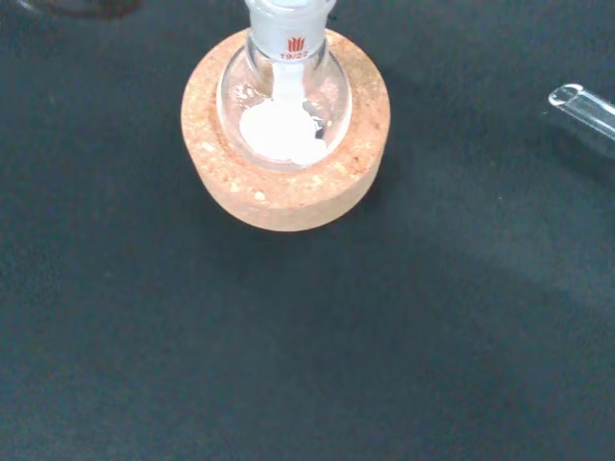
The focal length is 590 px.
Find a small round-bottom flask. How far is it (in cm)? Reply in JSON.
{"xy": [284, 98], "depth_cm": 19.5}
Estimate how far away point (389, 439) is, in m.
0.21
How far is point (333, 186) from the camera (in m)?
0.21
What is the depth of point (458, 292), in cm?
22.8
